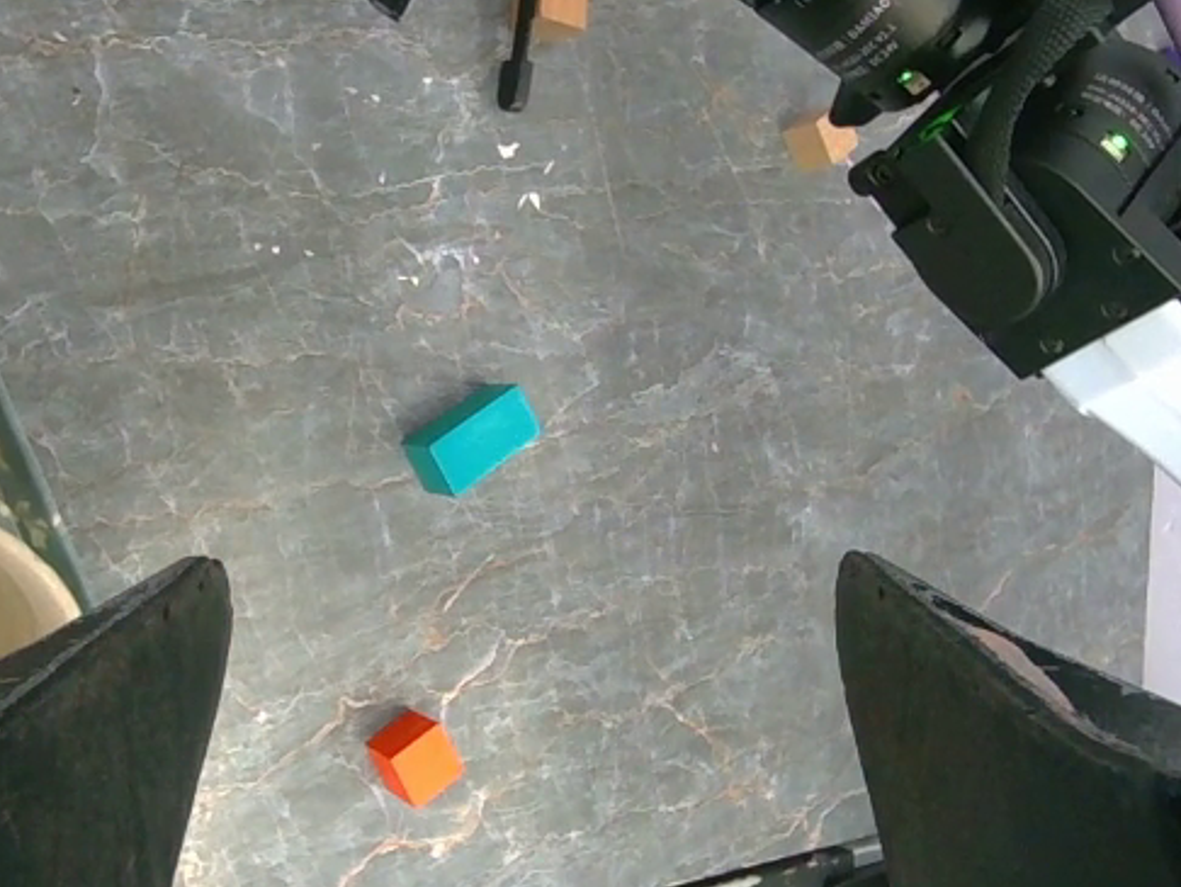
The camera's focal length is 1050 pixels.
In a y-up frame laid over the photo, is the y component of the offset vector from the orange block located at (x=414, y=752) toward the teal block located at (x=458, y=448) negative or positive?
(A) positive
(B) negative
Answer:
A
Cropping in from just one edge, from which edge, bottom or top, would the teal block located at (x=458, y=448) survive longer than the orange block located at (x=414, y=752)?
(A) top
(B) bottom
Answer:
B
